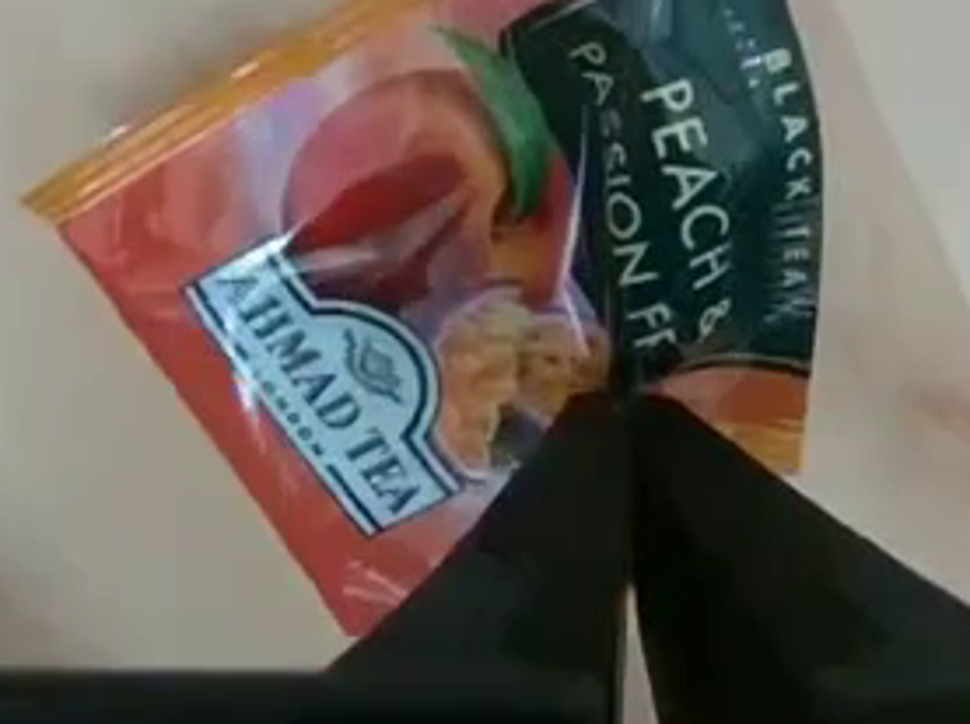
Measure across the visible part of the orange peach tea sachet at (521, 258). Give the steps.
True span ≈ 7.0 cm
Opposite edges: (222, 450), (806, 77)
Apparent span = √((806 − 222)² + (450 − 77)²) = 693 px
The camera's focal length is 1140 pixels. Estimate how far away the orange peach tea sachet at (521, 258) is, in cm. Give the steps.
Depth = focal length × true span / apparent span = 1140 × 7.0 / 693 = 11.5 cm
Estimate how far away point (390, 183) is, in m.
0.107
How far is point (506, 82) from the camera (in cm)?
10.3
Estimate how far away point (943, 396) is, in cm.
17.1
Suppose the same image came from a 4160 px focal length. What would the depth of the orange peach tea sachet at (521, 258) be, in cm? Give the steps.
Depth = focal length × true span / apparent span = 4160 × 7.0 / 693 = 42.0 cm
